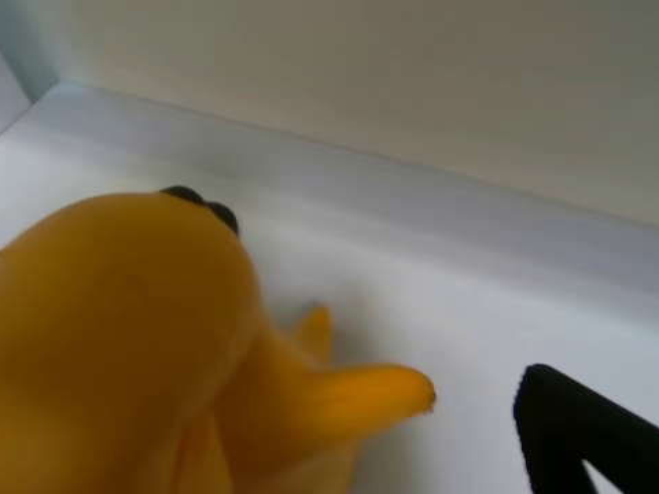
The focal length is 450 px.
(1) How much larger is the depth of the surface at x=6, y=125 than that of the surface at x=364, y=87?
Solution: about 40 mm
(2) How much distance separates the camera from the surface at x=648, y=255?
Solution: about 220 mm
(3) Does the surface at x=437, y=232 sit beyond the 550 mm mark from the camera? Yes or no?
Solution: no
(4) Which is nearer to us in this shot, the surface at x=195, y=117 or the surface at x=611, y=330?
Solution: the surface at x=611, y=330
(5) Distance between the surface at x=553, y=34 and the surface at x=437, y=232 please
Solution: about 94 mm
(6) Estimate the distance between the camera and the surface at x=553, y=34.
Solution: about 177 mm
